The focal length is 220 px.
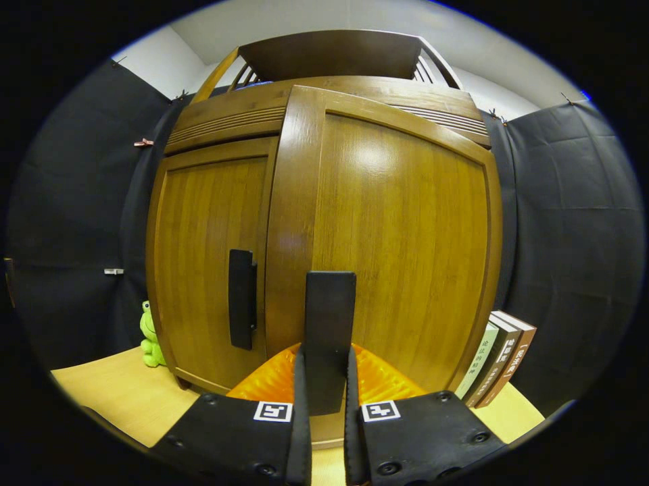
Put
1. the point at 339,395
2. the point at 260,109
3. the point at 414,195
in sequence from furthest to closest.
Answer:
the point at 260,109, the point at 414,195, the point at 339,395

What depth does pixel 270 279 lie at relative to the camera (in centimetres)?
15.9

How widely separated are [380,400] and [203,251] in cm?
30.4

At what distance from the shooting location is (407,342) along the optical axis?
18.9 centimetres

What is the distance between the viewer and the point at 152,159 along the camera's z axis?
2.429ft

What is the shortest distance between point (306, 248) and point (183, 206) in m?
0.26

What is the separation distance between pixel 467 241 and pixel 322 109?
214mm

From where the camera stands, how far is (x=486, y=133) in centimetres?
21.6

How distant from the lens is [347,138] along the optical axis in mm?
166

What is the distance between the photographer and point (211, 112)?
0.30 metres

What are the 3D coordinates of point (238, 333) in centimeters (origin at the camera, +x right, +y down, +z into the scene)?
(-11.0, 13.0, 23.7)

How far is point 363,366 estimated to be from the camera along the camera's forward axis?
10.3 cm

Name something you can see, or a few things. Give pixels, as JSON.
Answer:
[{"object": "frog toy", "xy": [149, 335]}]

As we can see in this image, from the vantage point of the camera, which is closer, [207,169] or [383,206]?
[383,206]

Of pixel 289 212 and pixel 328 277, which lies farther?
pixel 289 212

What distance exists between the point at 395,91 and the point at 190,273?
458 mm

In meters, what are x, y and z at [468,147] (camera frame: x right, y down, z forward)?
(0.176, -0.134, 0.196)

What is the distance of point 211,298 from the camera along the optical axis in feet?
0.93
